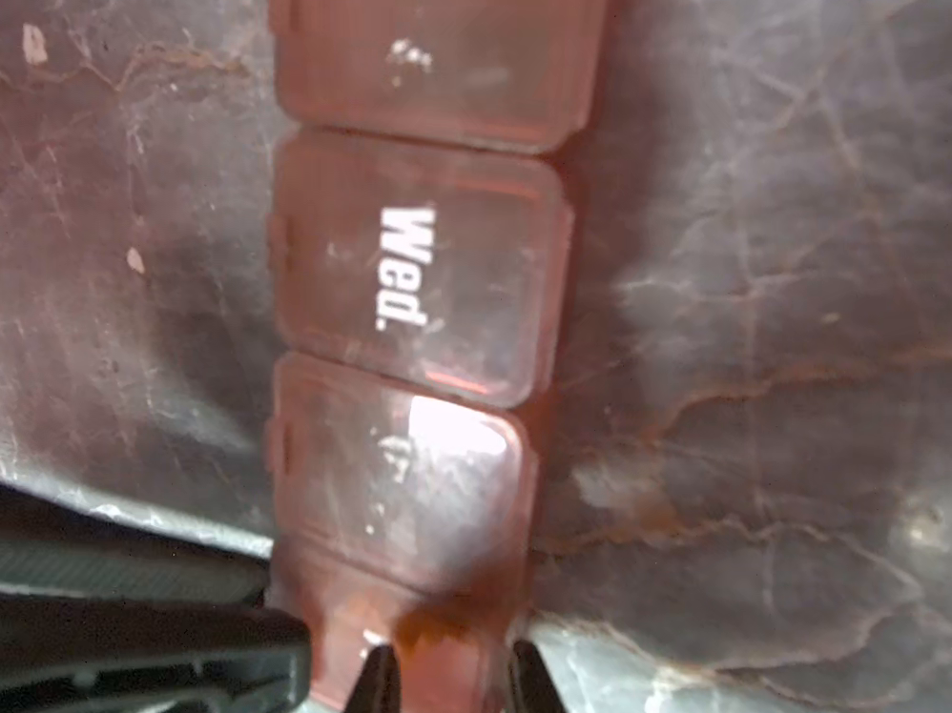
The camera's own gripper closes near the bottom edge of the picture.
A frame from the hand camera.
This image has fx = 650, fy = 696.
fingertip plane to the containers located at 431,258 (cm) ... 1.1
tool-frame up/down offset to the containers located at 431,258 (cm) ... 5.8 up
